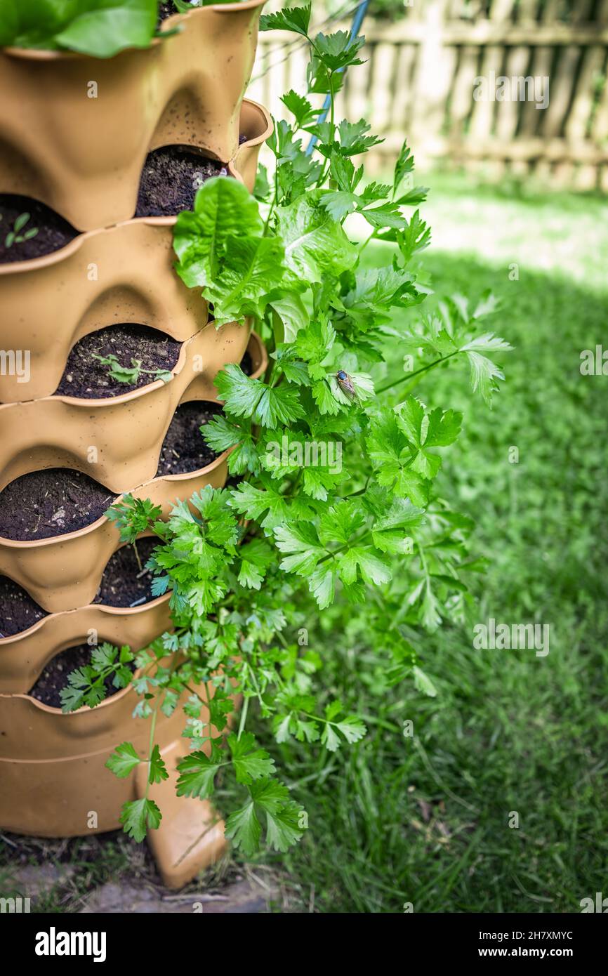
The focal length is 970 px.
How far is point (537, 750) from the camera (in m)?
1.264
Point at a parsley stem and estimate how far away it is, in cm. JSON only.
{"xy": [415, 373], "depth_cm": 100.3}
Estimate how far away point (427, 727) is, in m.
1.284
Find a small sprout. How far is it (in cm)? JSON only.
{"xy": [130, 370], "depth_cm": 86.2}
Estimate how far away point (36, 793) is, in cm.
105.9
